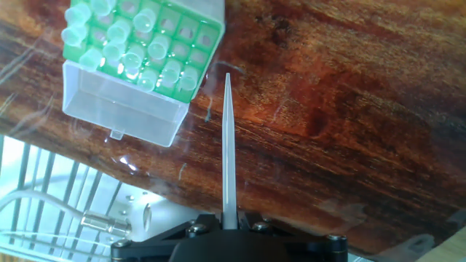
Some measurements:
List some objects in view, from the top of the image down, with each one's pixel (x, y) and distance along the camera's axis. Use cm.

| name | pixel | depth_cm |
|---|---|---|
| green pipette tip box | [167, 48] | 28.2 |
| white cable with connector | [12, 196] | 60.2 |

